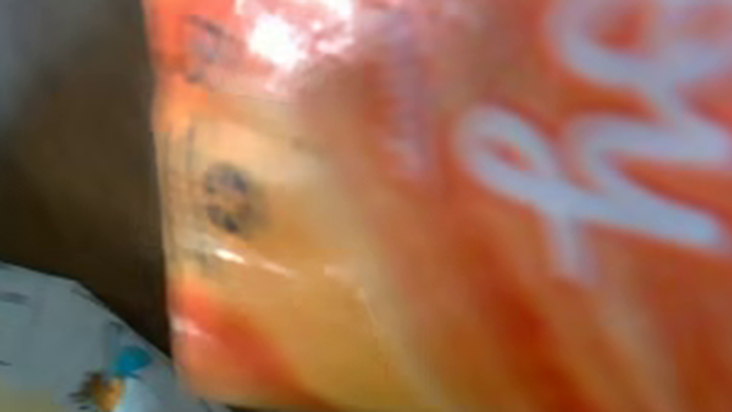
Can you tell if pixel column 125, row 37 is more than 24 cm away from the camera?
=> No.
